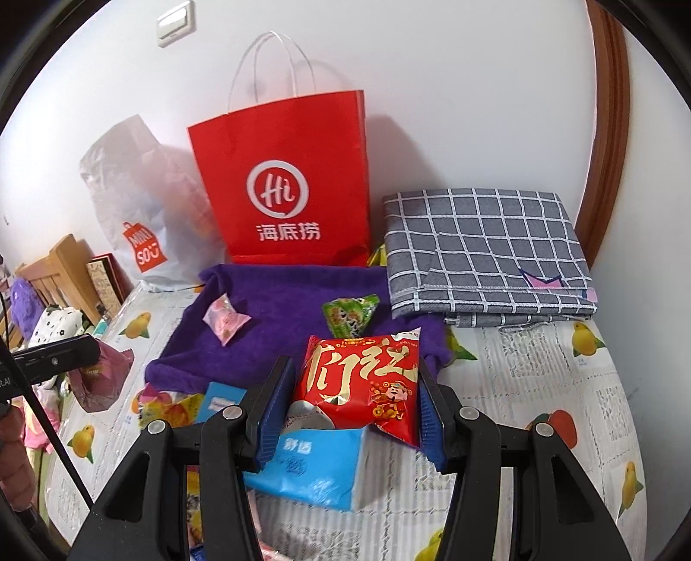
In camera coordinates, point (439,343) has a depth of 0.268 m.
Seen from the camera, point (435,161) lies at a depth of 0.391 m.
Seen from the camera, of point (307,184) and point (248,237) the further one is point (248,237).
Point (134,330) lies at roughly 0.355 m from the camera.
Of point (426,378) and point (142,415), the one farther from the camera is point (142,415).
